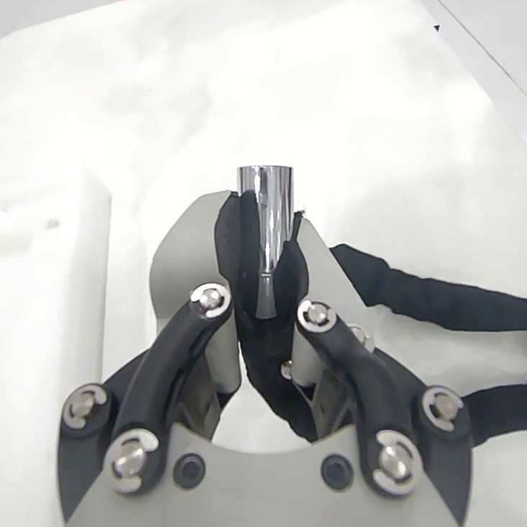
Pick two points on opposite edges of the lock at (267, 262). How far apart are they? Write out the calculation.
Actual span ~ 5.1 cm
Opposite edges: (264, 165), (270, 317)
Span in the image = sqrt((270 - 264)**2 + (317 - 165)**2) = 152 px
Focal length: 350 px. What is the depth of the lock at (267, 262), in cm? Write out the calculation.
Distance = focal length * actual span / span in the image = 350 * 5.1 / 152 = 11.7 cm
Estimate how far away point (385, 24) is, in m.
0.409
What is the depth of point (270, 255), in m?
0.112
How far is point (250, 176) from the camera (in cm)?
11.6
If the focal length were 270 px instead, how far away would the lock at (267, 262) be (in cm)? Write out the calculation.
Distance = focal length * actual span / span in the image = 270 * 5.1 / 152 = 9.1 cm
